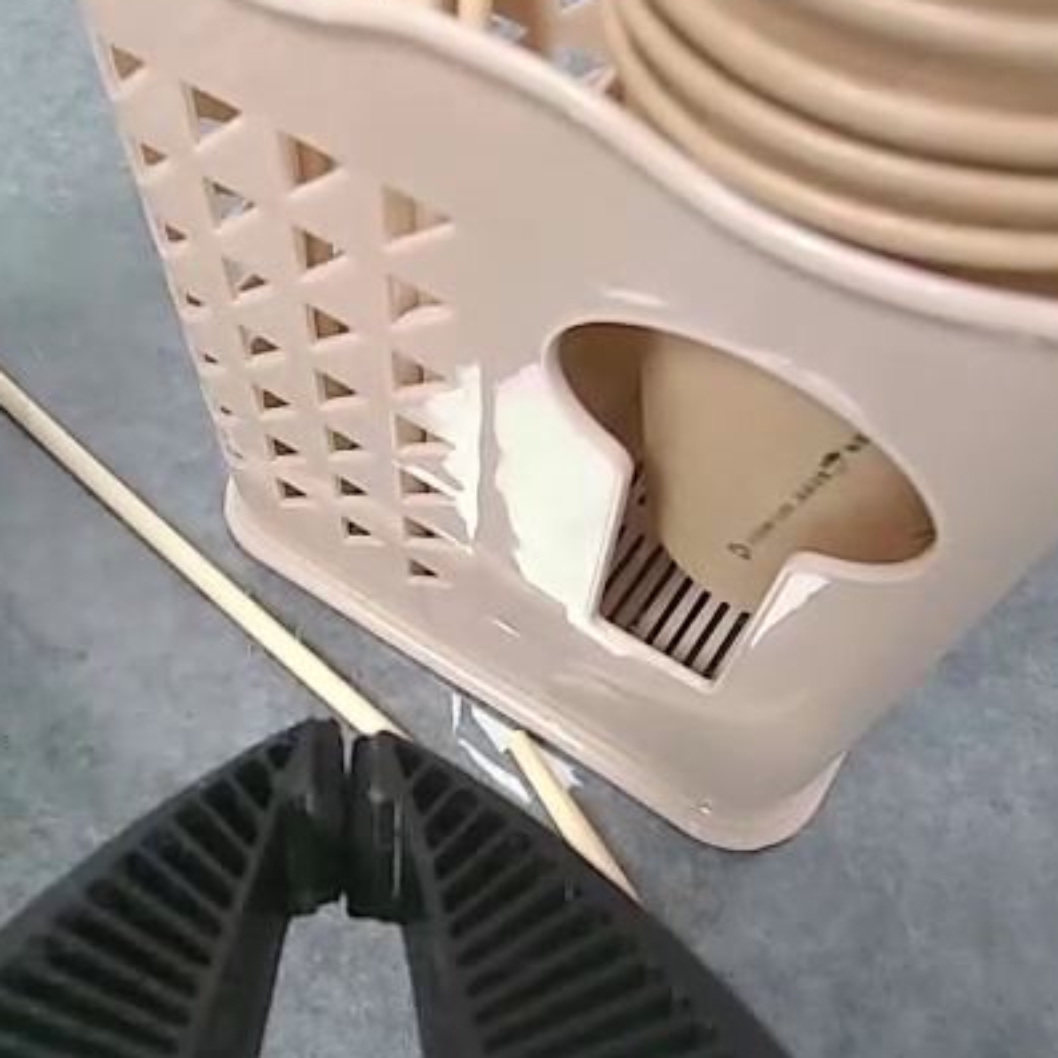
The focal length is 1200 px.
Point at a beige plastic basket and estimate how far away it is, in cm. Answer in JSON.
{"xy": [422, 393], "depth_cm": 17.3}
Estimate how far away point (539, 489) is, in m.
0.174
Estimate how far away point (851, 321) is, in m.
0.110
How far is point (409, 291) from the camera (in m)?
0.157
